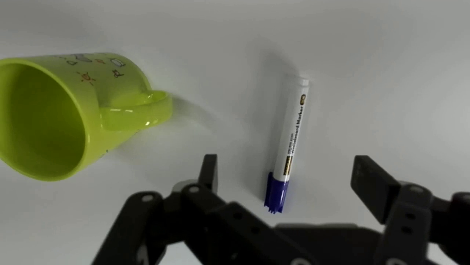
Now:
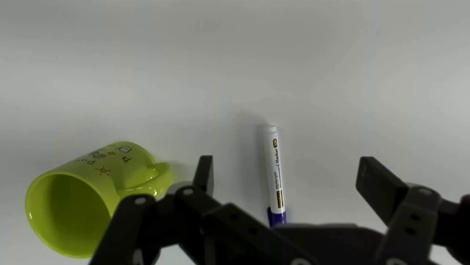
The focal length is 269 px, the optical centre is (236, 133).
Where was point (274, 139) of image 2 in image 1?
[302, 94]
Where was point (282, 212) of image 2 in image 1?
[285, 181]
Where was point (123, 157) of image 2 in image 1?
[114, 70]
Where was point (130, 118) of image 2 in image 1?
[131, 26]
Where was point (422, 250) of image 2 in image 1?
on the gripper
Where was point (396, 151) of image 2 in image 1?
[437, 141]
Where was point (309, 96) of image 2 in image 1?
[361, 51]
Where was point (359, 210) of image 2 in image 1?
hidden
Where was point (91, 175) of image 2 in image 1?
[70, 77]
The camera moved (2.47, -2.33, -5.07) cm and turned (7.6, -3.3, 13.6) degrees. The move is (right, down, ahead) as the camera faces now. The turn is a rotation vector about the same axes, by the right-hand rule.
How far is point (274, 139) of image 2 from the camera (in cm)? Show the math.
In image 1: (302, 94)
Lens distortion: small
Without the rotation = (302, 94) rotated by (-7.6, 3.3, -13.6) degrees = (311, 113)
Disparity in x = 311 - 274 = 37 px
Pixels from centre = 311 - 236 = 75 px
Depth = (focal length * move right - pixels from centre * move ahead) / disparity = (269 * 2.47 - 75 * (-5.07)) / 37 = (664.43 - (-380.25)) / 37 = 1044.68 / 37 = 28.2 cm
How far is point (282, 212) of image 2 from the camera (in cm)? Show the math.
In image 1: (285, 181)
Lens distortion: small
Without the rotation = (285, 181) rotated by (-7.6, 3.3, -13.6) degrees = (318, 204)
Disparity in x = 318 - 282 = 36 px
Pixels from centre = 318 - 236 = 82 px
Depth = (focal length * move right - pixels from centre * move ahead) / disparity = (269 * 2.47 - 82 * (-5.07)) / 36 = (664.43 - (-415.74)) / 36 = 1080.17 / 36 = 30.0 cm
